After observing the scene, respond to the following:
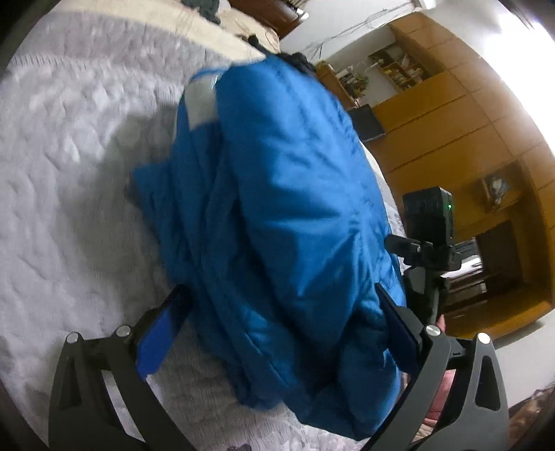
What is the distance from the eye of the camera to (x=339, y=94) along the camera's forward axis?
2.04 meters

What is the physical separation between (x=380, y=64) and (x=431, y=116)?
1.47m

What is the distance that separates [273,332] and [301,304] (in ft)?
0.06

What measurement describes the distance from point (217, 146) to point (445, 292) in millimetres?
334

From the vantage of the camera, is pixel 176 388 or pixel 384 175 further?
pixel 384 175

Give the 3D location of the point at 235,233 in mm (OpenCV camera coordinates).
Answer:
(-19, 2, 91)

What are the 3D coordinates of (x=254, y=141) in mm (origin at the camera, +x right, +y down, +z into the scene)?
(-10, -35, 81)

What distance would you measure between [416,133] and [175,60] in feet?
6.62

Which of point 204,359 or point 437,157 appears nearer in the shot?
point 204,359

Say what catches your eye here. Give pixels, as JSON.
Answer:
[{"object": "white quilted bedspread", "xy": [69, 173]}, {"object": "puffy blue quilted garment", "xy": [277, 191]}]

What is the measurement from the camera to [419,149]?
1.49 metres

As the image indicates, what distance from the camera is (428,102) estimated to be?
137.6 centimetres

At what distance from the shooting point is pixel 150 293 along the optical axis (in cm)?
9.5

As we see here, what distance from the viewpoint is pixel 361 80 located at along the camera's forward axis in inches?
93.76

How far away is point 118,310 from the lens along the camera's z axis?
0.08 m

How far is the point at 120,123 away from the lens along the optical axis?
103mm

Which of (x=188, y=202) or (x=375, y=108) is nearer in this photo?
(x=188, y=202)

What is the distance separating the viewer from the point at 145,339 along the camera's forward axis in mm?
61
